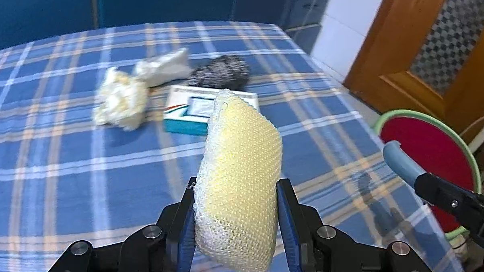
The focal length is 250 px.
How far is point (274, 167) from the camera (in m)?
0.119
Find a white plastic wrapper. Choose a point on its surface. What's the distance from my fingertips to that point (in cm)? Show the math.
Where the fingertips would meet: pixel (242, 184), depth ≈ 13.1 cm
White plastic wrapper: pixel (163, 64), depth ≈ 25.6 cm
Ahead = object depth − fingertip depth = 25.6 − 13.1 = 12.5 cm
Right of the fingertips ≈ -8.5 cm
Down from the fingertips ≈ -9.5 cm
Total distance = √(ahead² + right² + down²) = √(12.5² + (-8.5)² + (-9.5)²) = 17.9 cm
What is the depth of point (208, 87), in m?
0.261
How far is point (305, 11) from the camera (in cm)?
116.2
